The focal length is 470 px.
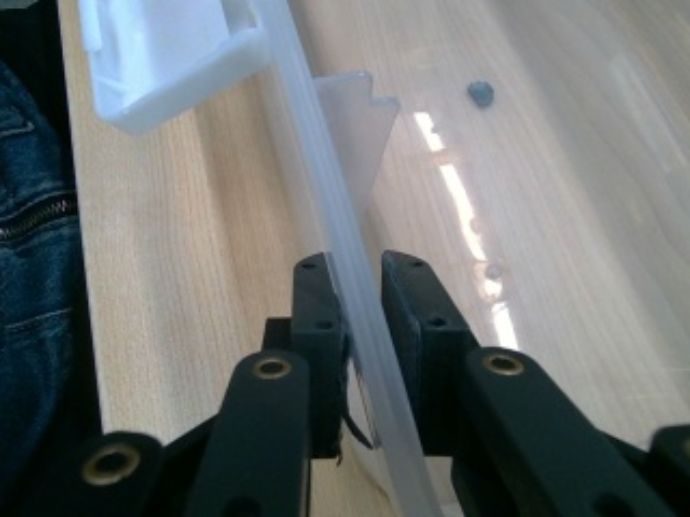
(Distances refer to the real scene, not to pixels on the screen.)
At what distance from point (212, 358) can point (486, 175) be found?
0.430 feet

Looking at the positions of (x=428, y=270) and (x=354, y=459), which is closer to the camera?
(x=428, y=270)

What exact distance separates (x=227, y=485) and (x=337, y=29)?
0.705 ft

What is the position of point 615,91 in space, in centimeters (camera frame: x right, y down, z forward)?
(12.3, -7.6, 21.9)

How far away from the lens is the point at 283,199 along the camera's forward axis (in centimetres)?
18.7

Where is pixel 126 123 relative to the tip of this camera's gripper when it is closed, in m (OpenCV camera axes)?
(-0.061, -0.043, 0.009)

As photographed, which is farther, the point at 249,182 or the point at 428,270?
the point at 249,182

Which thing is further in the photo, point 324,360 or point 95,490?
point 324,360

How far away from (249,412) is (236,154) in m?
0.151

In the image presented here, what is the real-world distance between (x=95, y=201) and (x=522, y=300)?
171 mm

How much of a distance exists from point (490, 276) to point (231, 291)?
9.9 centimetres

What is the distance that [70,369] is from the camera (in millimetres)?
207

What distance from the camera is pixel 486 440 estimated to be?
62 mm

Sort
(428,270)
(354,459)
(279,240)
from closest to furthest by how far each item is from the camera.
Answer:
(428,270), (354,459), (279,240)

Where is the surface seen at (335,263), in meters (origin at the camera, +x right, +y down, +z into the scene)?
(-0.002, 0.001, 0.084)

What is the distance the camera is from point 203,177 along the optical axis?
0.188 meters

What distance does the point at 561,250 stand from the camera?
0.621ft

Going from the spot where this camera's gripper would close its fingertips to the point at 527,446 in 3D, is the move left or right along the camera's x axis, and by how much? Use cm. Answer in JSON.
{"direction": "right", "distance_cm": 1.8}

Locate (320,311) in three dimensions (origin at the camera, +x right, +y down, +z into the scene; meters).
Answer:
(-0.004, 0.009, 0.083)

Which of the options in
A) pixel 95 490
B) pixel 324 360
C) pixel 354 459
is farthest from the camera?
pixel 354 459

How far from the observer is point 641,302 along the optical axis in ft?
0.607

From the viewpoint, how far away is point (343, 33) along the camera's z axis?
8.57 inches

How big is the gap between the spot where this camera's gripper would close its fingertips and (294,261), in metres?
0.070

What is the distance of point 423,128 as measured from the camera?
0.203 metres

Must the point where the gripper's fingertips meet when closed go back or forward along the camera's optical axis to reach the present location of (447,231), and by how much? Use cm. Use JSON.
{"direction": "forward", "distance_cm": 7.5}

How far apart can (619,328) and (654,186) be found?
0.219 feet

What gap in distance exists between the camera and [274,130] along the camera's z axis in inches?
7.73
